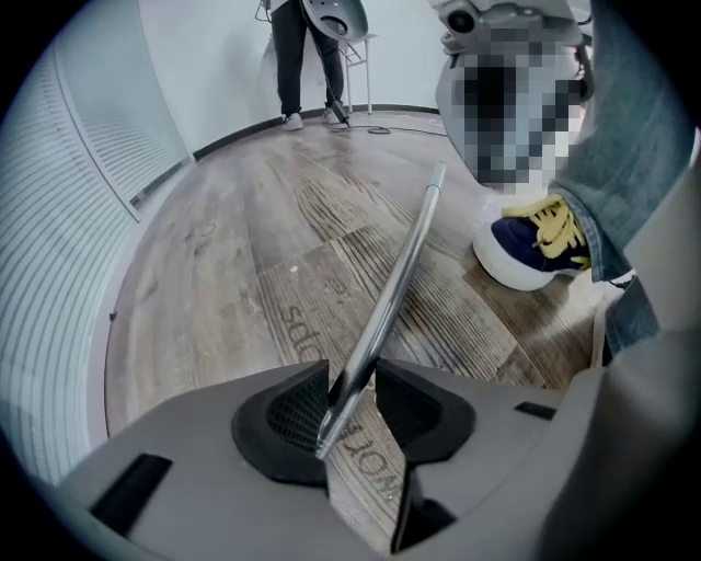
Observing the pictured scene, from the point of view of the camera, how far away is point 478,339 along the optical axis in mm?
130

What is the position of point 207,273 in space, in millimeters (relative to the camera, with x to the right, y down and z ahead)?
(-208, -9, 194)

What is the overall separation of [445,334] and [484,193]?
342 millimetres

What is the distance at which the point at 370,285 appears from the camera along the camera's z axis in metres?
0.169

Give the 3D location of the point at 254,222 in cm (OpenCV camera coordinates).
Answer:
(-16.2, -9.5, 24.5)

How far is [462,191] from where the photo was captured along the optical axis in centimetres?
27.7

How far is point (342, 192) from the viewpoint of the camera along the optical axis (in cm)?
27.5

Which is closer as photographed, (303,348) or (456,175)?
(303,348)

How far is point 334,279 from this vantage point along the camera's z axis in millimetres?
175

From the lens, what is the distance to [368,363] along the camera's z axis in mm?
104

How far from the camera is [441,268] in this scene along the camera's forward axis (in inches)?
6.91

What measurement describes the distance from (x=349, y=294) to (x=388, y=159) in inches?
15.76

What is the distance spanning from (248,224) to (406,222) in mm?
255

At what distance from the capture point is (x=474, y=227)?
0.214 meters

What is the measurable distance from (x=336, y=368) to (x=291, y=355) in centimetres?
4.2

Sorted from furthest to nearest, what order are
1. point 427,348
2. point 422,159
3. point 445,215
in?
point 422,159 > point 445,215 > point 427,348

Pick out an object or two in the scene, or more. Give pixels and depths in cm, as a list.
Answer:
- handle [394,285]: 12.0 cm

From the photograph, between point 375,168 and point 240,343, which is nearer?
point 240,343
